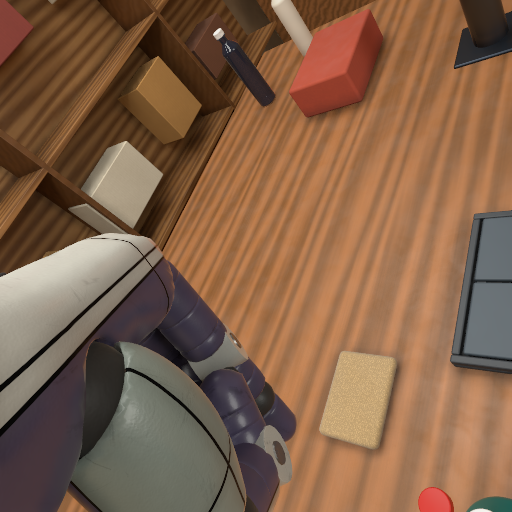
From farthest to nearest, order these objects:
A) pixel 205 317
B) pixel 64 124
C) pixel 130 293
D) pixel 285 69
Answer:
1. pixel 64 124
2. pixel 285 69
3. pixel 205 317
4. pixel 130 293

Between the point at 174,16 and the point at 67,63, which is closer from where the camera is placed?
the point at 67,63

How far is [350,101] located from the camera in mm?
1125

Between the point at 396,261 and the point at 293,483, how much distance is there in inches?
16.14

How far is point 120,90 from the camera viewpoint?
2021 millimetres

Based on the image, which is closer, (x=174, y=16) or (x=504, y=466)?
(x=504, y=466)

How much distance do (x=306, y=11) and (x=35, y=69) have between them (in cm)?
161.6

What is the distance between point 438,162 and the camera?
851 mm

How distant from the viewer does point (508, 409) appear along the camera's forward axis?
0.553 meters

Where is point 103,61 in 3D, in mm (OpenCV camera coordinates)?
(-692, -882, 1962)

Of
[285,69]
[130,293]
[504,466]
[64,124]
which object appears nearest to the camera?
[130,293]

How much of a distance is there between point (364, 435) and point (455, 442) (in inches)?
4.76

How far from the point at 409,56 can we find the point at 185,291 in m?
1.172

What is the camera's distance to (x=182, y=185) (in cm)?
206.5

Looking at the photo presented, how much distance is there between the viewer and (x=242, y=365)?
147mm

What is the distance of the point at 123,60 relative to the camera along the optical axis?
177.8 centimetres

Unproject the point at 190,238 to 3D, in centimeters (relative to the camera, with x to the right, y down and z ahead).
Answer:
(-19.0, -5.1, 125.6)

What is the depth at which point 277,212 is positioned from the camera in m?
1.075

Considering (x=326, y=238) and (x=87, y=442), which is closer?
(x=87, y=442)

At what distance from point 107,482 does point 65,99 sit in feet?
6.698

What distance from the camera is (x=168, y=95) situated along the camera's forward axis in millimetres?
1965

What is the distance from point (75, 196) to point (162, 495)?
1.722 m

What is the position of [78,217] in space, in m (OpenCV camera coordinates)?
(-0.748, -0.162, 1.824)
